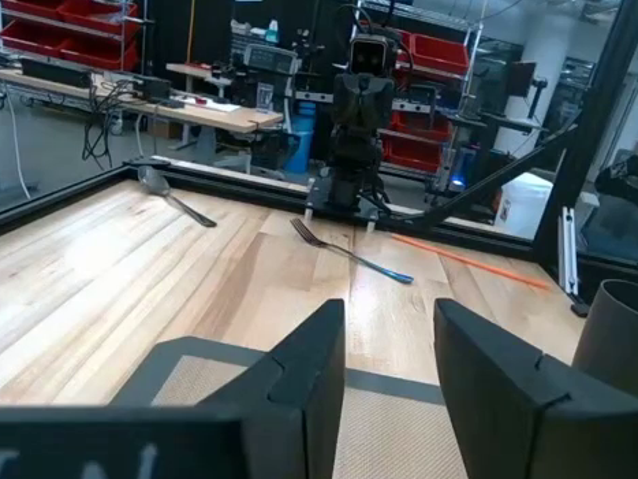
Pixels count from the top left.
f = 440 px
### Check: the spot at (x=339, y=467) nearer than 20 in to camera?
Yes

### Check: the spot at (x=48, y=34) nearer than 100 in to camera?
No

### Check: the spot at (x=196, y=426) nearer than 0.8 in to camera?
No

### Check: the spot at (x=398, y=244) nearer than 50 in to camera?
Yes

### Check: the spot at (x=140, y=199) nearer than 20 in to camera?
No

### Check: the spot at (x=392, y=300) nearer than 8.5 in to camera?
No

